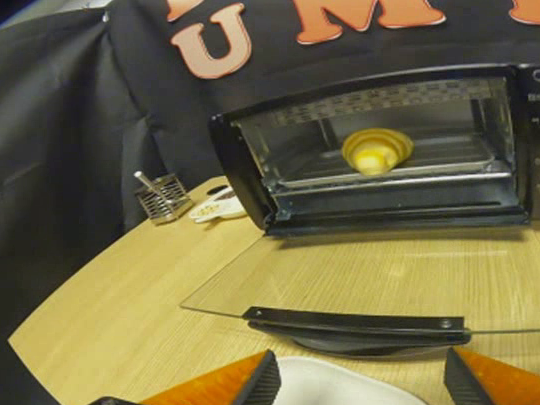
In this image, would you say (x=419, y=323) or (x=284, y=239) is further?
(x=284, y=239)

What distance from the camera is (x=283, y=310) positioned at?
0.700ft

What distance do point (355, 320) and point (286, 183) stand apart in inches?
10.05

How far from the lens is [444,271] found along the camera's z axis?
250 mm

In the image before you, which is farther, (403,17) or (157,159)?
(157,159)

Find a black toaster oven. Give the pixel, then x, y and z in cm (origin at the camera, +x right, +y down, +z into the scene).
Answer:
(410, 148), at (16.5, -7.9, 35.9)

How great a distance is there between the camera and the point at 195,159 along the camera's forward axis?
123.5 centimetres

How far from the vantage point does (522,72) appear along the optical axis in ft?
0.573

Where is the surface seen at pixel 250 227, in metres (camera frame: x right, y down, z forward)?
(-0.033, 0.046, 0.534)

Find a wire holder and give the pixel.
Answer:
(162,196)

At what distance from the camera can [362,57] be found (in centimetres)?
70.9

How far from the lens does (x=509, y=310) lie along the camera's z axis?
17.5cm

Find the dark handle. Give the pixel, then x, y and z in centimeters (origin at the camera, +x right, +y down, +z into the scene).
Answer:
(357,325), at (4.9, 8.4, 17.3)

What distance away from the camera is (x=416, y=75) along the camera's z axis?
23.7cm

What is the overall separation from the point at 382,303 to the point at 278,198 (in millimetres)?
209

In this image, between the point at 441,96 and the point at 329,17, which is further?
the point at 329,17

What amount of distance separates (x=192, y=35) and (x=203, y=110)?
0.315 meters

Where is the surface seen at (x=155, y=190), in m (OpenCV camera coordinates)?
(-0.287, -0.040, 0.763)

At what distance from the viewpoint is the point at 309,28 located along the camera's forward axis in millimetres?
728

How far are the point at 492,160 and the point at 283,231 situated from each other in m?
0.261
